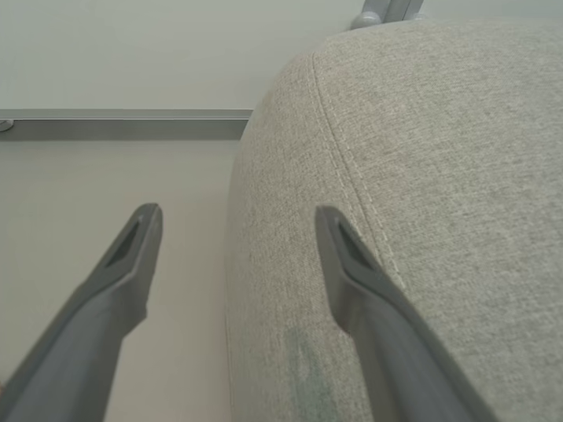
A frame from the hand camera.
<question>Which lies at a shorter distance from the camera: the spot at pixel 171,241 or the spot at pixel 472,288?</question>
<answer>The spot at pixel 472,288.</answer>
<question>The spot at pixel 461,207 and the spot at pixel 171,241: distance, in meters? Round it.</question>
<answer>0.43 m.</answer>
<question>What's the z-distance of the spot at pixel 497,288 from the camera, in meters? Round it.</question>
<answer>0.14 m.</answer>
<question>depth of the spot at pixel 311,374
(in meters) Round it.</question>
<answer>0.15 m.</answer>
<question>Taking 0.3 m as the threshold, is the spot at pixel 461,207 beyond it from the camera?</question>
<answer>No.</answer>
